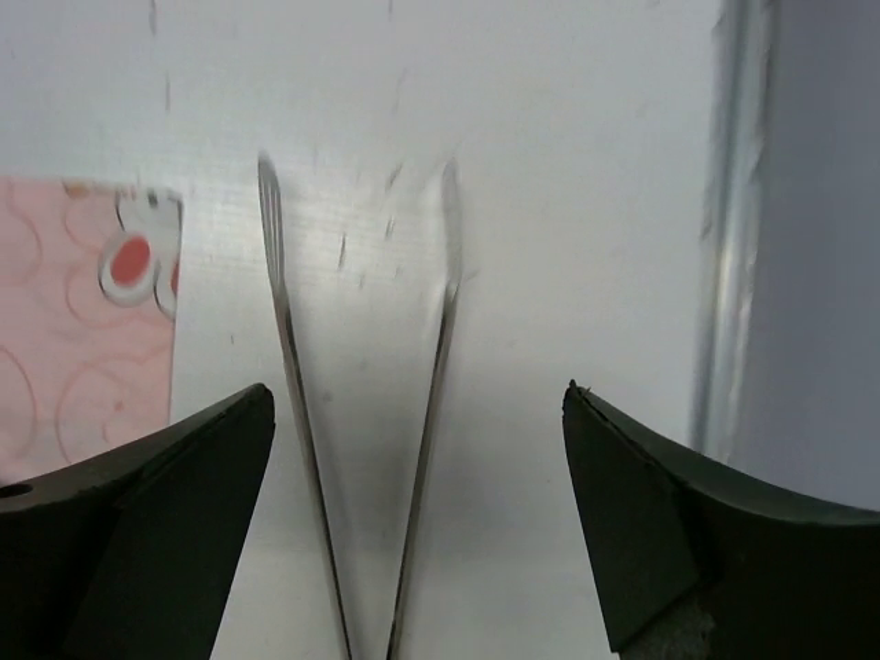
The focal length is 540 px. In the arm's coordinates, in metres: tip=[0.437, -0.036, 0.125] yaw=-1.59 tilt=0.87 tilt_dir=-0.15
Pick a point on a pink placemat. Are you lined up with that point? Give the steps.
Pink placemat: at (90, 253)
Spot straight below the gripper: (392, 366)
Error right in the picture: about -0.135 m
Error up in the picture: about 0.051 m
Picture right, in the arm's axes = (cos(yaw), sin(yaw)) = (cos(-1.59), sin(-1.59)) = (-0.019, -1.000)
Picture up, in the arm's axes = (-sin(yaw), cos(yaw)) = (1.000, -0.019)
Move = error right * picture right + error up * picture up = -0.135 * (-0.019, -1.000) + 0.051 * (1.000, -0.019) = (0.054, 0.134) m
Target = tip + move = (0.437, -0.036) + (0.054, 0.134) = (0.491, 0.098) m
Distance to move = sqrt(0.054^2 + 0.134^2) = 0.144 m
Lined up (within 0.02 m)? 0.144 >= 0.02, so no
